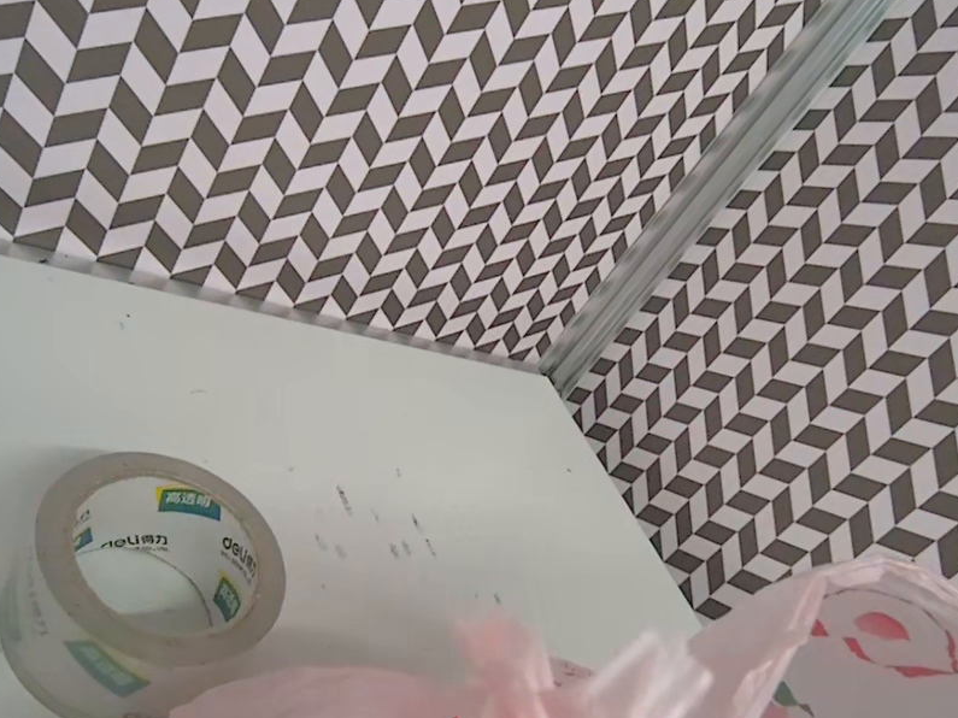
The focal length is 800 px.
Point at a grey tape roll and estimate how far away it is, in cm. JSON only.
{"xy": [140, 517], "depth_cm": 35.8}
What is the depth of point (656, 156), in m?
0.689
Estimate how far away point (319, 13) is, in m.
0.478
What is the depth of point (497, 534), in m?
0.563
